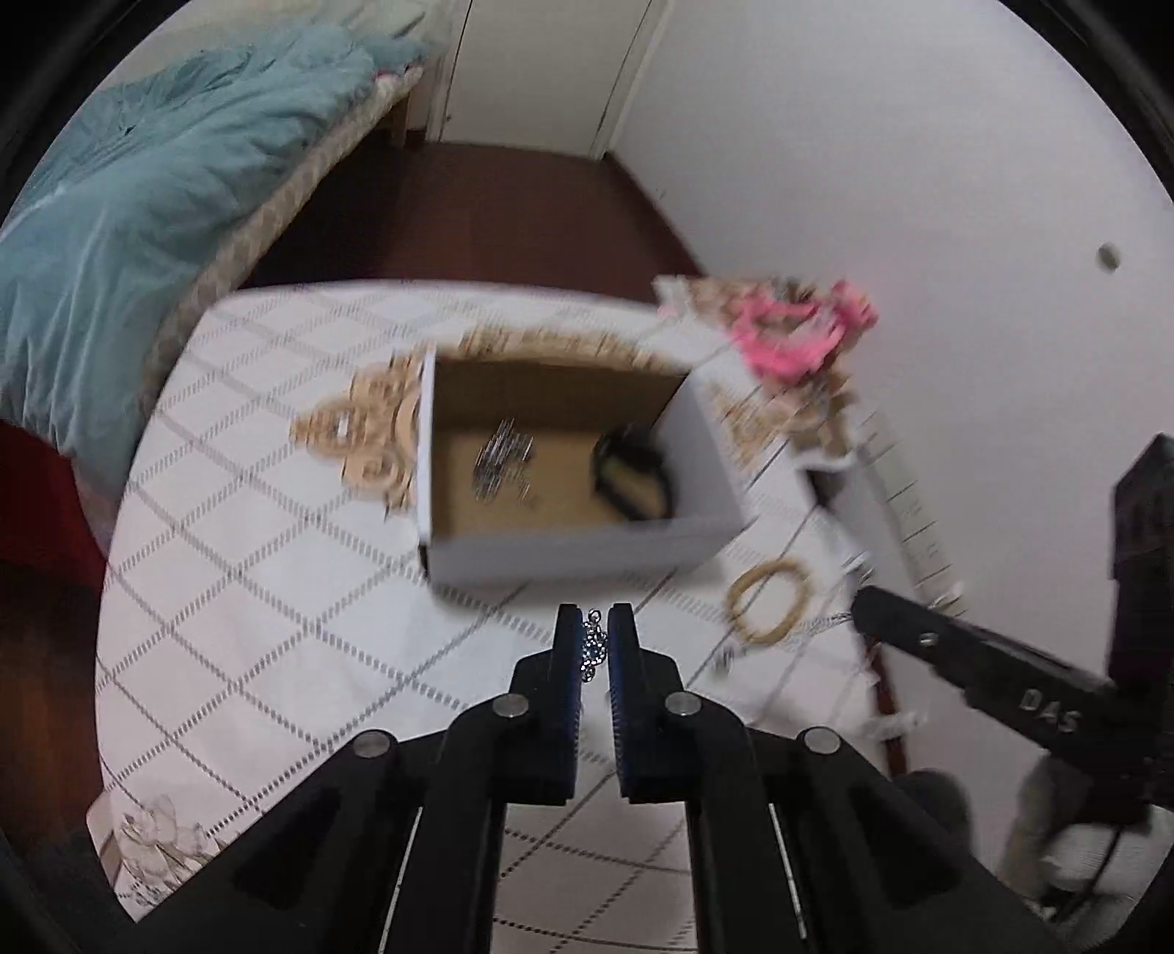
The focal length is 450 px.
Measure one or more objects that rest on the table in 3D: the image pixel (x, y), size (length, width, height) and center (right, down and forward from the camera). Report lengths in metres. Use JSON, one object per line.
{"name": "open cardboard box", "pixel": [561, 529], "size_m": [0.183, 0.130, 0.070], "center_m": [-0.008, -0.005, 0.272]}

